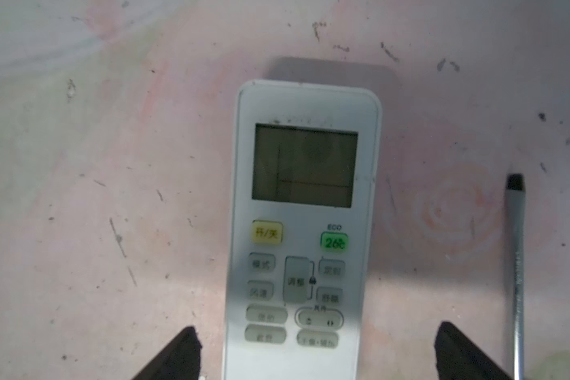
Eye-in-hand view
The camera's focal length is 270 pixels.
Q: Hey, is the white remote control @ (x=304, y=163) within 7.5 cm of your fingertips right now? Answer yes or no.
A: Yes.
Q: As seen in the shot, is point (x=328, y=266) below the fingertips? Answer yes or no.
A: No.
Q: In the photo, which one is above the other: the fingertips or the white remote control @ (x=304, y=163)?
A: The white remote control @ (x=304, y=163).
